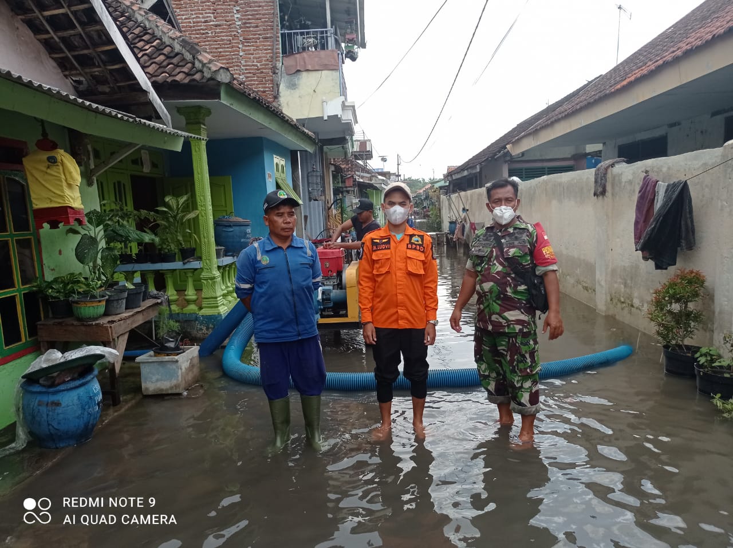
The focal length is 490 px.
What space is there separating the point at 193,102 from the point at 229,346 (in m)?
3.31

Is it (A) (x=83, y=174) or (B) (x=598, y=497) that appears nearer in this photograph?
(B) (x=598, y=497)

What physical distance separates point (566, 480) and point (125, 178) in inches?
286

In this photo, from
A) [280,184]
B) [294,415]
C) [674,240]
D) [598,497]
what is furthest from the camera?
[280,184]

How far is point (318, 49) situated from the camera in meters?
13.7

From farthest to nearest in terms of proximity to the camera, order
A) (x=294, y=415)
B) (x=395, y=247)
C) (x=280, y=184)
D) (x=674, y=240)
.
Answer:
(x=280, y=184) → (x=674, y=240) → (x=294, y=415) → (x=395, y=247)

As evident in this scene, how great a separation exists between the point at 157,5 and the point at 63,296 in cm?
677

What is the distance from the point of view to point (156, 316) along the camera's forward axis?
683 cm

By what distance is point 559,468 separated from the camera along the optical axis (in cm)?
330

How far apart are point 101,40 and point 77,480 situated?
4.19 m

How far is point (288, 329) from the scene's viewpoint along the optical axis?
3555mm

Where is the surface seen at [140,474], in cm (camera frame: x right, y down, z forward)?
(-156, 139, 342)

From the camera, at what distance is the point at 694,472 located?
124 inches

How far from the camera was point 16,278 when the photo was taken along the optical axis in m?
4.43

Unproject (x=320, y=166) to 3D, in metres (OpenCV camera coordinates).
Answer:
(-1.55, -3.60, 16.64)

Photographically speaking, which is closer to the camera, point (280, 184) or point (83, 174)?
point (83, 174)

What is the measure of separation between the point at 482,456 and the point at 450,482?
1.42 feet

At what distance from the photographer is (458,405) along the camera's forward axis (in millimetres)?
4543

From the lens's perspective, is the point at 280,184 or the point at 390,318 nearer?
the point at 390,318

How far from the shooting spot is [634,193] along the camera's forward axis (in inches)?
259

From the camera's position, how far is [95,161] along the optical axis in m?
6.61

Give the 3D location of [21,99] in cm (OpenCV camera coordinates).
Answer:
(-234, -119, 336)

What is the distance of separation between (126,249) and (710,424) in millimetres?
7420
